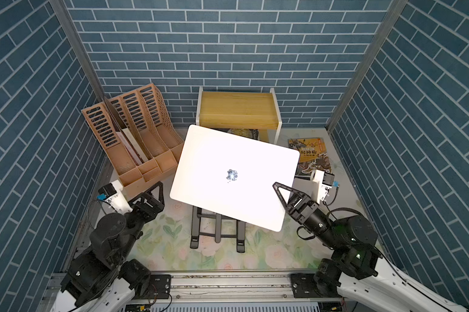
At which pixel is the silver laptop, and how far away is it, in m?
(233, 176), 0.589 m
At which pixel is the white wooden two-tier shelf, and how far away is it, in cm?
(257, 114), 82.4 cm
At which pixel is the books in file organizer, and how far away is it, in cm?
(138, 158), 93.8 cm
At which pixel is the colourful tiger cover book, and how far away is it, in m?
(313, 156), 1.083 m
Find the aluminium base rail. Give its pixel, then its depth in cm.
(279, 291), 75.3 cm
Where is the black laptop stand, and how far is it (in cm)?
(197, 214), 85.6 cm
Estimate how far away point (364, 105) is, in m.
0.996
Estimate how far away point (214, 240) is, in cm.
84.6
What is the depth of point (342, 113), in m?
1.165
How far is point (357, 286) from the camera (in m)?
0.609
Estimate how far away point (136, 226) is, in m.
0.551
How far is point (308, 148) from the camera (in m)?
1.120
